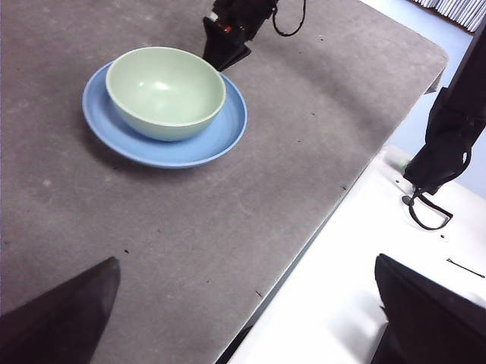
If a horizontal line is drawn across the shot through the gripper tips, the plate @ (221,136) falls above it.
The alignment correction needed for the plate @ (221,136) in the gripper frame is 0.040 meters to the left and 0.039 meters down.
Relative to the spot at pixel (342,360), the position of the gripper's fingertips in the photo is higher.
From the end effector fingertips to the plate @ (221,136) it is 0.376 meters.
